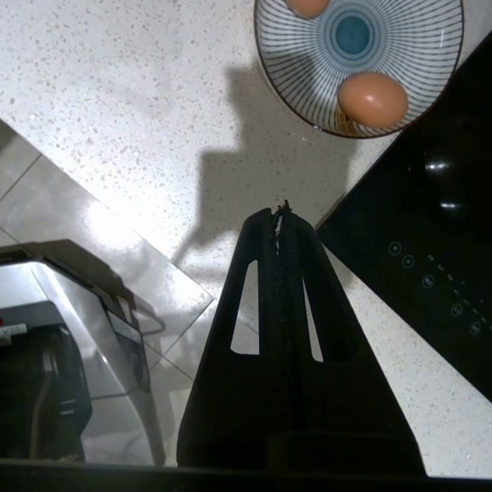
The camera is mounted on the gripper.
Ignore everything else; how wide is the egg at <372, 96> (mm)? Format: JSON -> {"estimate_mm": 56}
the depth at the egg at <372, 96> (mm)? Format: JSON -> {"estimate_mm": 351}
